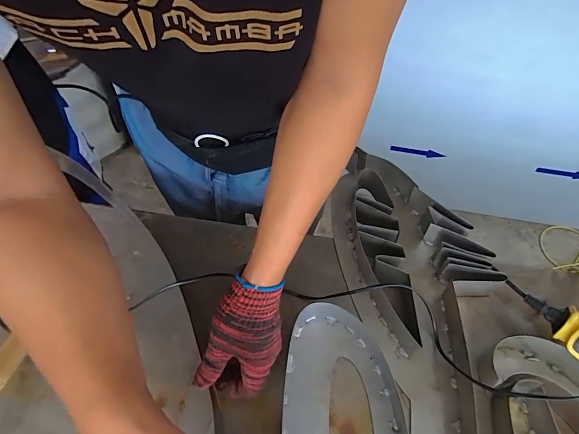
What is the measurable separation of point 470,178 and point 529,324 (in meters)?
1.780

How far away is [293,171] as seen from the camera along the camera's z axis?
35.9cm

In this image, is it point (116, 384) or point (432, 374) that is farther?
point (432, 374)

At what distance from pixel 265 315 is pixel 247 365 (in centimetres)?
6.0

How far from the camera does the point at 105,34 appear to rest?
0.846 feet

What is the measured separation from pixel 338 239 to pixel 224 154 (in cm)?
22.5

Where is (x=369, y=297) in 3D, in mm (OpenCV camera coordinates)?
(118, 118, 496)

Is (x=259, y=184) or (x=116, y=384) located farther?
(x=259, y=184)

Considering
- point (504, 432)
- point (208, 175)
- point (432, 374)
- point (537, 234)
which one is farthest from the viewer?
point (537, 234)

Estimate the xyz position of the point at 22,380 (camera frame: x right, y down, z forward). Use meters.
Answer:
(-0.330, 0.205, 0.469)

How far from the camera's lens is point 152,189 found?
1697 millimetres

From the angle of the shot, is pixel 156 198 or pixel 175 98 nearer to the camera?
pixel 175 98

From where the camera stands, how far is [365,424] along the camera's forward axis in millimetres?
405

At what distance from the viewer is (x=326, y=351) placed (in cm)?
45.9

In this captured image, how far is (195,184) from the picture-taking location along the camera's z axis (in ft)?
2.128

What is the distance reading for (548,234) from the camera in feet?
4.583

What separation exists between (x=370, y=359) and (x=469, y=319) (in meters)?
0.162

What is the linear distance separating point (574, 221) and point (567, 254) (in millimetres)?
373

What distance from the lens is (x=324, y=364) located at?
44.9cm

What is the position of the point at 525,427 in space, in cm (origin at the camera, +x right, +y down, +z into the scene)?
(29.0, 26.0, 39.6)

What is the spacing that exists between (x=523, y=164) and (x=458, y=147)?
40.8 centimetres

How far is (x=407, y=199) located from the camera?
0.595 m

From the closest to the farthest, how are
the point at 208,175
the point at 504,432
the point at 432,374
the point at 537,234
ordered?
the point at 504,432
the point at 432,374
the point at 208,175
the point at 537,234
